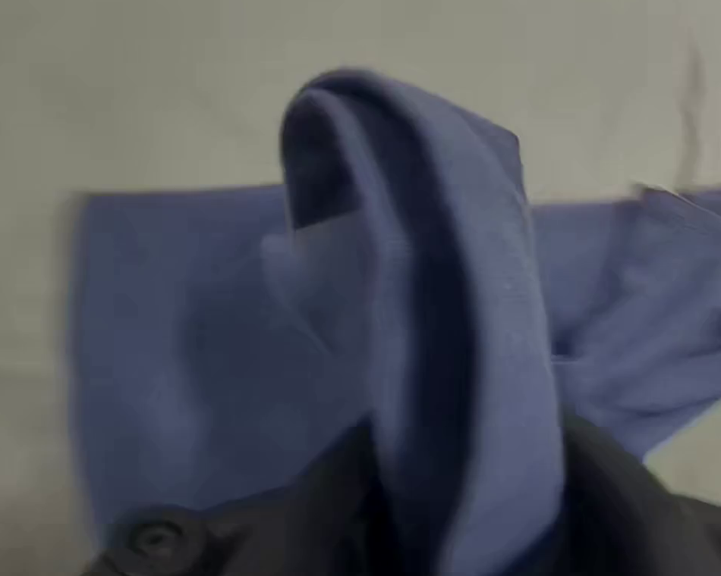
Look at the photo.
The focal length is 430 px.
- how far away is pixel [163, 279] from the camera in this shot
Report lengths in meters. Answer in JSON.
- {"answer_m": 0.165}
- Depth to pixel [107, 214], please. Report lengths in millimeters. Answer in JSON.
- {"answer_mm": 165}
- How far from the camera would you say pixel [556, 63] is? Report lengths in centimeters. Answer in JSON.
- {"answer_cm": 26.6}
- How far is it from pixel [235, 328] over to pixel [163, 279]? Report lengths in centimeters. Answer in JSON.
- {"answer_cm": 3.4}
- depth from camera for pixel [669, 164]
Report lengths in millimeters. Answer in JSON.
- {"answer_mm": 282}
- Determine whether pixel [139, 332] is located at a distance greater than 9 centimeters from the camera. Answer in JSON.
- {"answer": true}
